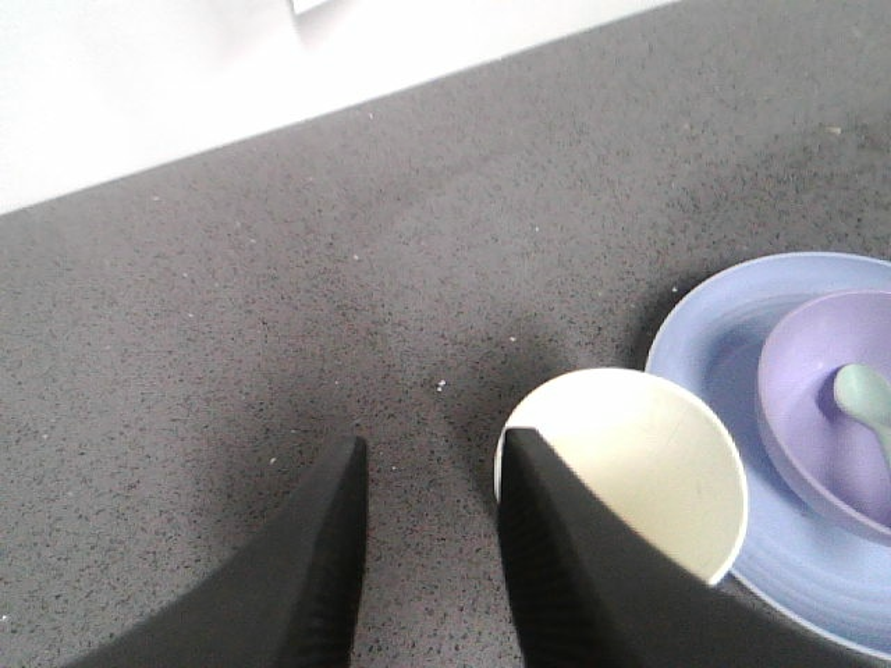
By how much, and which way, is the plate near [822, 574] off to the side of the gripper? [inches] 7.4 to the right
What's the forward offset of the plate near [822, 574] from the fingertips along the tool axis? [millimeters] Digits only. 157
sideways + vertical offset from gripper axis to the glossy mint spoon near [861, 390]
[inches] 9.4 to the right and 4.4 down
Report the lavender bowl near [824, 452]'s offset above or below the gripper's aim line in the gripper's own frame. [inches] 5.4 down
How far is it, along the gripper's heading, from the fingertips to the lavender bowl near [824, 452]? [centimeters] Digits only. 21.0
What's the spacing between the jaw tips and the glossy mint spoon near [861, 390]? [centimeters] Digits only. 35.3
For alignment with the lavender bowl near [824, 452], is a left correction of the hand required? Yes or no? No.
